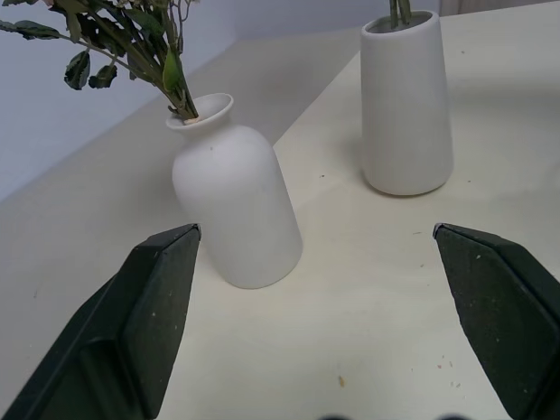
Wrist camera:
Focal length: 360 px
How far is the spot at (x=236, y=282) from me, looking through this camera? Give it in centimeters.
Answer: Somewhere near 28.9 centimeters.
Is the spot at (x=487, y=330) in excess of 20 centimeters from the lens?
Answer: No.
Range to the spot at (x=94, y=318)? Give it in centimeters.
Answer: Approximately 6.2 centimeters.
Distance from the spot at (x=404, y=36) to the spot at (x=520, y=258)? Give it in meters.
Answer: About 0.217 meters.
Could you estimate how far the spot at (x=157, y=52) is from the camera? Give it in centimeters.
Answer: Maybe 21.3 centimeters.
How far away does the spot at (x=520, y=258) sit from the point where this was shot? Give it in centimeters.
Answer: The depth is 7.2 centimeters.
